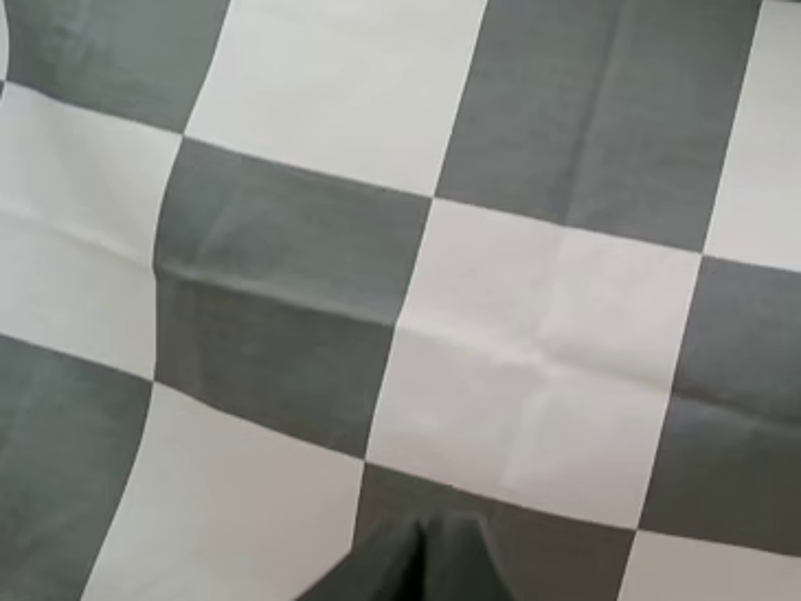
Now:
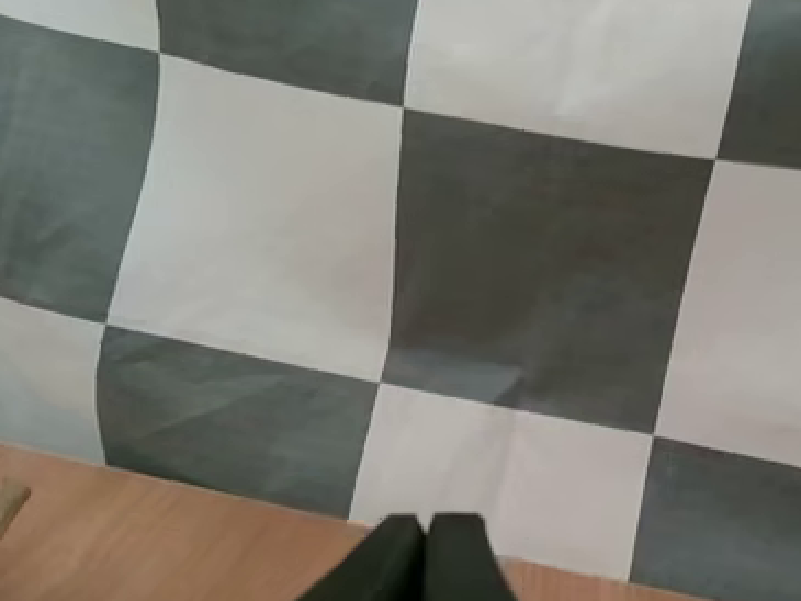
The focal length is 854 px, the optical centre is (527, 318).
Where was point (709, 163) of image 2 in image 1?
[631, 532]
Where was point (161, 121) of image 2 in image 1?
[147, 445]
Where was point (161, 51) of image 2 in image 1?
[155, 380]
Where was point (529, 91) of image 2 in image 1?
[477, 459]
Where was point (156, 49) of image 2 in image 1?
[151, 378]
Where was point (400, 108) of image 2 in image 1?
[362, 461]
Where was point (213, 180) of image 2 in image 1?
[188, 503]
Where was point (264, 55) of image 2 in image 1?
[246, 402]
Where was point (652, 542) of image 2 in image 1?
out of view
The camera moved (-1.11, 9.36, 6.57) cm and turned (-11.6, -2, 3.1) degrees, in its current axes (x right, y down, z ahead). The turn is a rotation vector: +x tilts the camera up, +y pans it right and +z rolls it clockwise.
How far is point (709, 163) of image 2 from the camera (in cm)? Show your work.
In image 1: (631, 532)
Lens distortion: small
Corrected for the turn = (631, 532) rotated by (11.6, 2, -3.1) degrees = (665, 349)
Shift in y = 349 − 163 = 186 px
Pixels from centre = 349 − 318 = 31 px
Depth = (focal length × move down − pixels from centre × move ahead) ÷ shift = (854 × 9.36 − 31 × 6.57) ÷ 186 = (7993.44 − 203.67) ÷ 186 = 7789.77 ÷ 186 = 41.9 cm
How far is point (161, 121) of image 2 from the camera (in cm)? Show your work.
In image 1: (147, 445)
Lens distortion: small
Corrected for the turn = (147, 445) rotated by (11.6, 2, -3.1) degrees = (189, 290)
Shift in y = 290 − 121 = 169 px
Pixels from centre = 290 − 318 = -28 px
Depth = (focal length × move down − pixels from centre × move ahead) ÷ shift = (854 × 9.36 − (-28) × 6.57) ÷ 169 = (7993.44 − (-183.96)) ÷ 169 = 8177.4 ÷ 169 = 48.4 cm
